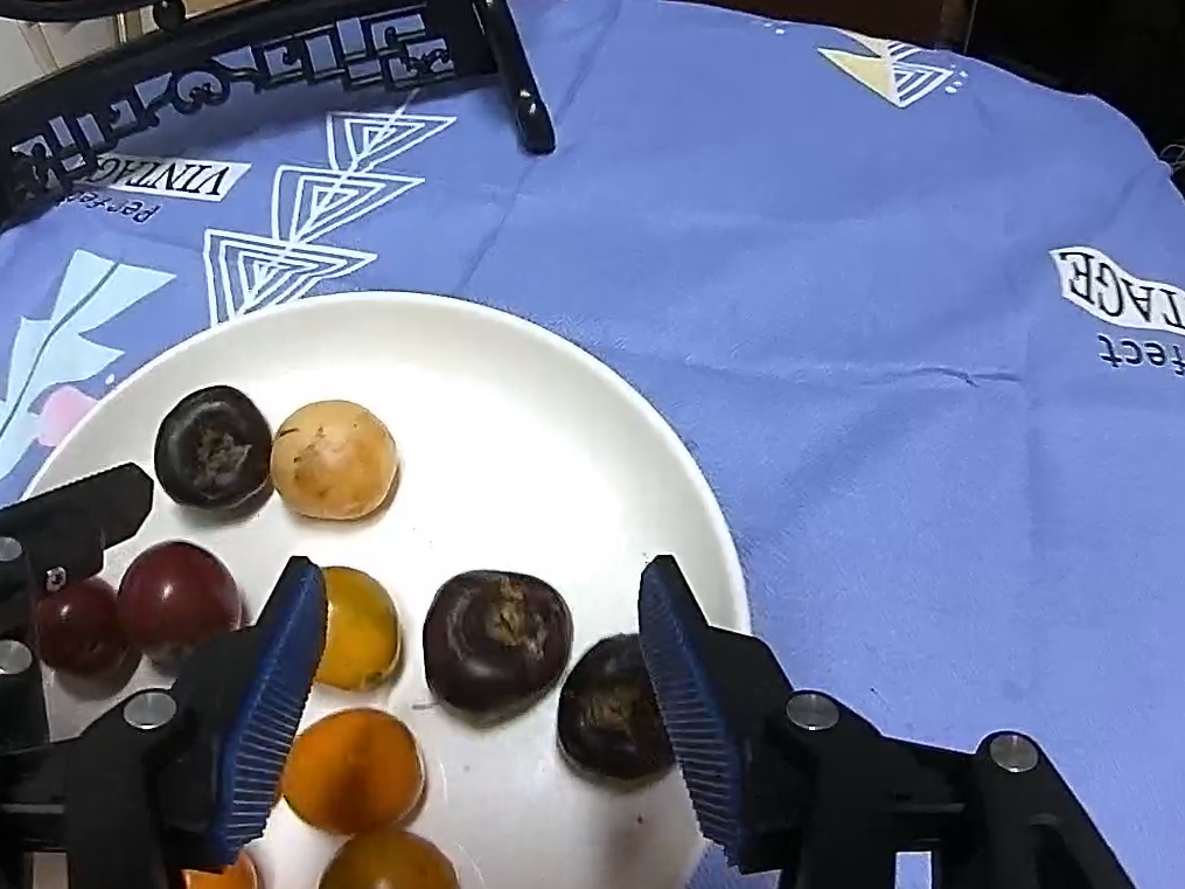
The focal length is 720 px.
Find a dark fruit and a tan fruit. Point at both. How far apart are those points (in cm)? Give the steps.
Dark fruit: pixel (211, 444), depth ~ 23.4 cm
Tan fruit: pixel (332, 459), depth ~ 22.4 cm
Gap in the image plane ~ 4.5 cm
Depth gap = 23.4 - 22.4 = 1.0 cm
Straight-line distance = sqrt(gap in the image plane**2 + depth gap**2) = sqrt(4.5**2 + 1.0**2) = 4.6 cm
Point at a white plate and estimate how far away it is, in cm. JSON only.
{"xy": [598, 400], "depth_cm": 23.1}
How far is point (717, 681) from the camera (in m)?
0.085
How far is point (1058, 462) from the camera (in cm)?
21.2
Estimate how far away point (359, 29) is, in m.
0.375
